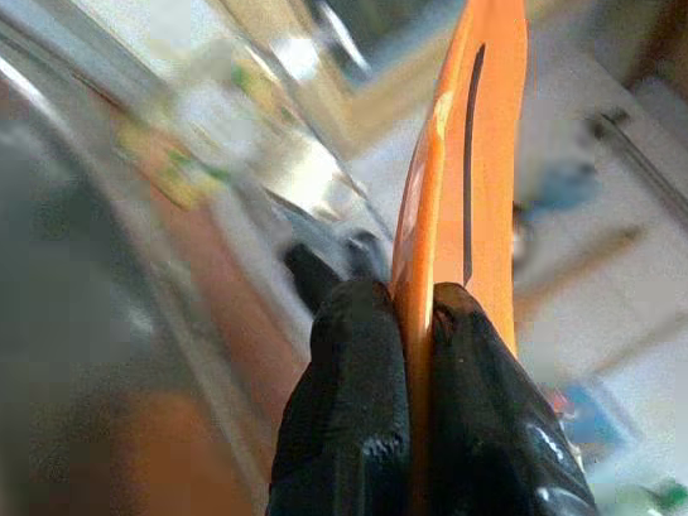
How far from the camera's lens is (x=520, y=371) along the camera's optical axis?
6.6 cm

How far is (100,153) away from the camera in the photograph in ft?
1.06

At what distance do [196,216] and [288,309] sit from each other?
107 millimetres

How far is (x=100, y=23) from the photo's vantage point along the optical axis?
0.39m

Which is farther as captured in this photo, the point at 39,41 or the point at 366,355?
the point at 39,41

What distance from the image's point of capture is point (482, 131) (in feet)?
0.55

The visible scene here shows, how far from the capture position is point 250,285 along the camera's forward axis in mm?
430

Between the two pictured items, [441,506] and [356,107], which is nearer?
[441,506]

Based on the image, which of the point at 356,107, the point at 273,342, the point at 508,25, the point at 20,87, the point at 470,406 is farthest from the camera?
the point at 356,107

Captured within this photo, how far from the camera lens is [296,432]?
0.204 ft

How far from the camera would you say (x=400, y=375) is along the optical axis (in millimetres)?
65

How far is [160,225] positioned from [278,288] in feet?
0.41

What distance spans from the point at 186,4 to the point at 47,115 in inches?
6.89

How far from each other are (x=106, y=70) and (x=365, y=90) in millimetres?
473

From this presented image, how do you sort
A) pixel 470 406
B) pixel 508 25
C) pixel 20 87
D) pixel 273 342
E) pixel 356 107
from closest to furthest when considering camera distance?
pixel 470 406 < pixel 508 25 < pixel 20 87 < pixel 273 342 < pixel 356 107

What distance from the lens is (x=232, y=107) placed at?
1.206 ft

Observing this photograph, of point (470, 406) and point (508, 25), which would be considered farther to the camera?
point (508, 25)

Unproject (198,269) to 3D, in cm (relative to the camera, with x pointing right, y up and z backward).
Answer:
(-10.0, -0.8, -35.3)

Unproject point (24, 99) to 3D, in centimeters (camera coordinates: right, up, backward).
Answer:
(-18.0, 9.0, -29.2)

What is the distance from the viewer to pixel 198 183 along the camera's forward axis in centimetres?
38.9

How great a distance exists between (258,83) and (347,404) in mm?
341

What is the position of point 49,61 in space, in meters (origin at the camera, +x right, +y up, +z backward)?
(-0.190, 0.128, -0.334)

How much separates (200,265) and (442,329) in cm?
30.7
